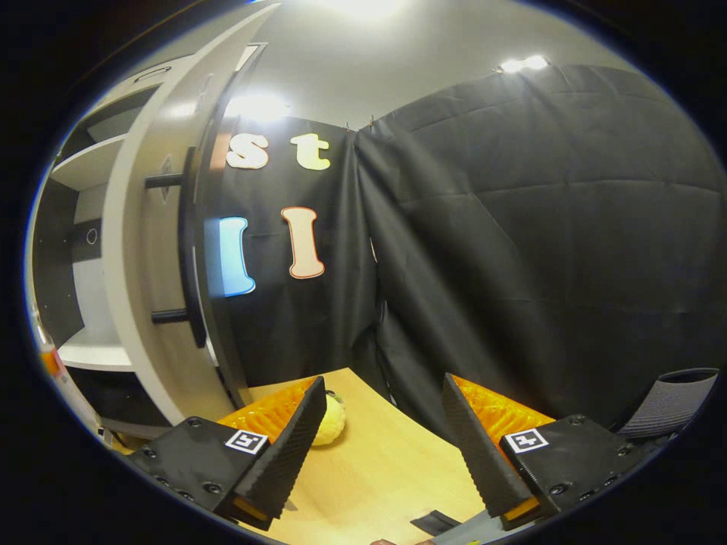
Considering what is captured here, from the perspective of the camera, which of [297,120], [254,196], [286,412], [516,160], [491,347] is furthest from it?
[297,120]

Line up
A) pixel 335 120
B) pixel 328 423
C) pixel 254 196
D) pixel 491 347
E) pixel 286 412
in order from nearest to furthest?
pixel 286 412 → pixel 328 423 → pixel 491 347 → pixel 254 196 → pixel 335 120

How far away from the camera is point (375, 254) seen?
101.4cm

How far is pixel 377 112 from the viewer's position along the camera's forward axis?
1109 millimetres

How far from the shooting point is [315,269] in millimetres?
903

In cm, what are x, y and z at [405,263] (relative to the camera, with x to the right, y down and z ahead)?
(15.6, -4.0, 87.7)

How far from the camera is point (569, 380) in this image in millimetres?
416

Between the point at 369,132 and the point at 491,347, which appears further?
the point at 369,132

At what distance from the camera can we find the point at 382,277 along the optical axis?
39.28 inches

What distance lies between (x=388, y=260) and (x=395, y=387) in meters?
0.622

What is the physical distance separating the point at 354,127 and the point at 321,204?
2.306 feet

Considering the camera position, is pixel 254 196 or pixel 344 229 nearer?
pixel 254 196

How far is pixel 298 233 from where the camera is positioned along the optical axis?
86.4 cm

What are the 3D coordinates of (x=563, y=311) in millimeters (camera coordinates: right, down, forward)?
(523, 114, 459)

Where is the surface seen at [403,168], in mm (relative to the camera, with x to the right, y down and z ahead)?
(153, -481, 879)

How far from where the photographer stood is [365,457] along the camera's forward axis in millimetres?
394

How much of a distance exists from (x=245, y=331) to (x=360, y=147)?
109.3 cm

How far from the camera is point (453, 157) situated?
2.282 ft

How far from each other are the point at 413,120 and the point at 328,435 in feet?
4.109

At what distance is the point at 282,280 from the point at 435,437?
0.734 meters

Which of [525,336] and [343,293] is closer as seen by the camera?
[525,336]

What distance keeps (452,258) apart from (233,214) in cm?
76.0

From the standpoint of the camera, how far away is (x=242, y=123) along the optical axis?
2.502ft
